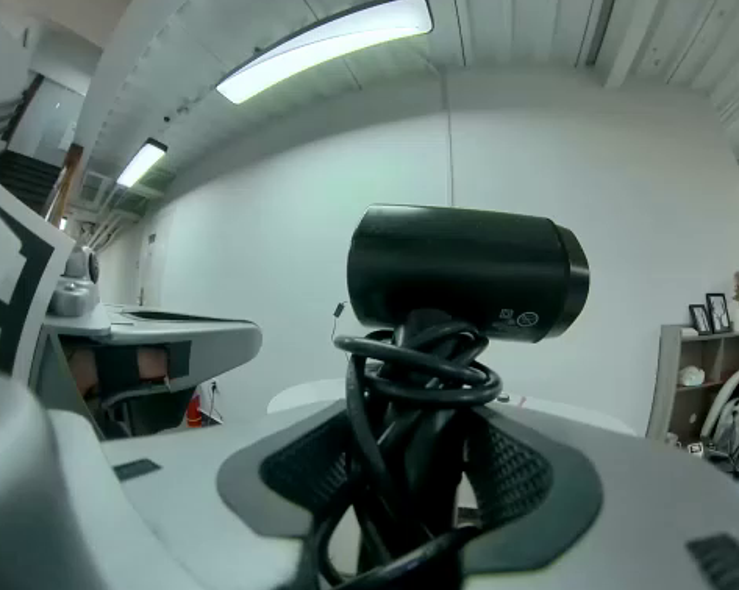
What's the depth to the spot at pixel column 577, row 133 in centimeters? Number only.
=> 72.1
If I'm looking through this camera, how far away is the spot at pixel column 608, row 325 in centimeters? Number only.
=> 69.0
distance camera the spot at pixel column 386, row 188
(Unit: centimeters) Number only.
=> 115.1
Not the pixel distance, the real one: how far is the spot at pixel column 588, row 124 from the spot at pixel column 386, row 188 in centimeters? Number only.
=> 111.5
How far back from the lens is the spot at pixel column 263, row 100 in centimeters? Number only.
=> 134.7
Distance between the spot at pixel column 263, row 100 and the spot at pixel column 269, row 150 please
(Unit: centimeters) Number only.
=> 37.5
